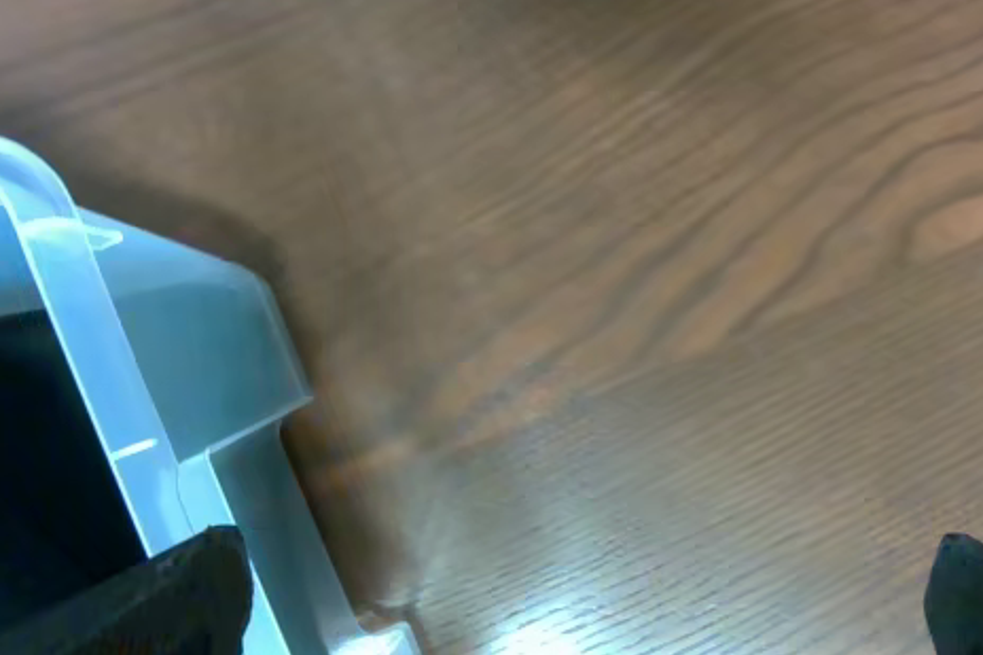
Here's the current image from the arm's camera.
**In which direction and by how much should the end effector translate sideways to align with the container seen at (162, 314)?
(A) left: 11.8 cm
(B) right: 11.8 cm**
(A) left: 11.8 cm

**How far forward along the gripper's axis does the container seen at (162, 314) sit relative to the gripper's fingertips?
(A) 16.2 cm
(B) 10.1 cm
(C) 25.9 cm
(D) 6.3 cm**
(B) 10.1 cm

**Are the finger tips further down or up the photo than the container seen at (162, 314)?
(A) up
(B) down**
(B) down

